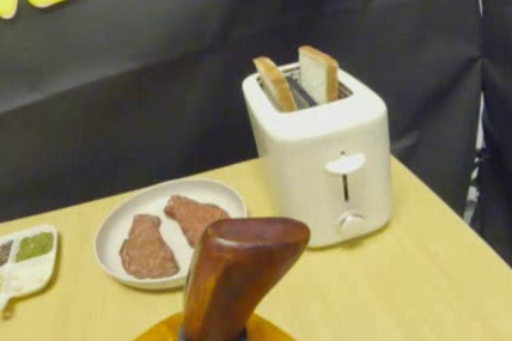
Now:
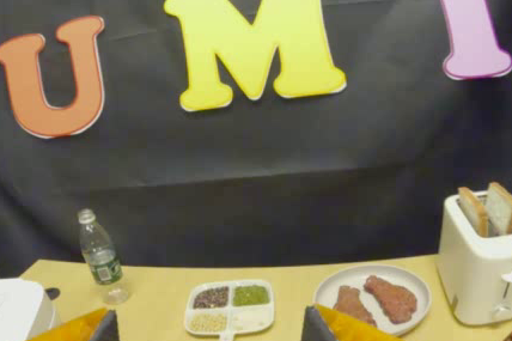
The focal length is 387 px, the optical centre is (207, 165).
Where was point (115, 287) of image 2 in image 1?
out of view
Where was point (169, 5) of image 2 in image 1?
out of view
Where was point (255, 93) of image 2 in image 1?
[9, 11]
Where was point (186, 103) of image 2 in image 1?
out of view
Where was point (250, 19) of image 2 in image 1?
out of view
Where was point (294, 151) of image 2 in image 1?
[60, 67]
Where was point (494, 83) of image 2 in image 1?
out of view
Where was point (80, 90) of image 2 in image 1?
out of view
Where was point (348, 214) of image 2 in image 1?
[144, 130]
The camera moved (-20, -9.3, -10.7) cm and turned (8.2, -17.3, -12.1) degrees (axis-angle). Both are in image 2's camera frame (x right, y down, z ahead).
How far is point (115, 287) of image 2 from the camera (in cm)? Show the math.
Same point in image 1: out of view, so can't triangulate
Estimated depth ≈ 69.5 cm
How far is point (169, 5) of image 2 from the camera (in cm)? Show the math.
Same point in image 1: out of view, so can't triangulate
Estimated depth ≈ 76.3 cm
